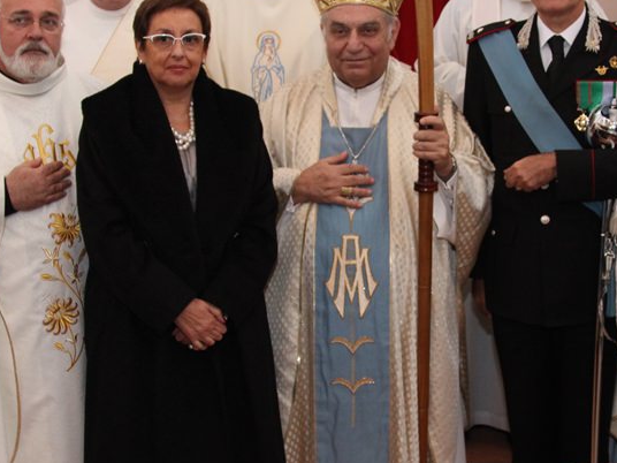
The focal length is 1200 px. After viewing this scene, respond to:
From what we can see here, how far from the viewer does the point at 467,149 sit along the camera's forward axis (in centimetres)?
393

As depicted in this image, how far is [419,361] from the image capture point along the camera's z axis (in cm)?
383

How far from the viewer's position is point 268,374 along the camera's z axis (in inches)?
143

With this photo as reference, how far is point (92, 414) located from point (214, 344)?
0.42 meters

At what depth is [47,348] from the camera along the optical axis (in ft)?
12.4

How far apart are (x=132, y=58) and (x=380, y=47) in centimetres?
134

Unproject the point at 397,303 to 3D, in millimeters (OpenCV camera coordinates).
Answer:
(289, 233, 3883)

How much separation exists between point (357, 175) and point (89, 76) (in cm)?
97

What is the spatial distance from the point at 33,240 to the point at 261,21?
63.2 inches

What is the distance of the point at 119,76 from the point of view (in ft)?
15.5

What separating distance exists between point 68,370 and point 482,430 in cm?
232

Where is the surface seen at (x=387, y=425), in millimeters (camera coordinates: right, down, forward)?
(256, 629, 3885)

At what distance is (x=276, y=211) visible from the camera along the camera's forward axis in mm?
3713

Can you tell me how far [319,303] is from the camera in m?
3.92

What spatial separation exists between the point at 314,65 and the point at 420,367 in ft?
4.96

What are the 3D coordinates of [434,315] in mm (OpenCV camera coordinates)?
(417, 276, 3960)

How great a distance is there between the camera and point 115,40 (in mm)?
4929

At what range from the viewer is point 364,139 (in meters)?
3.95
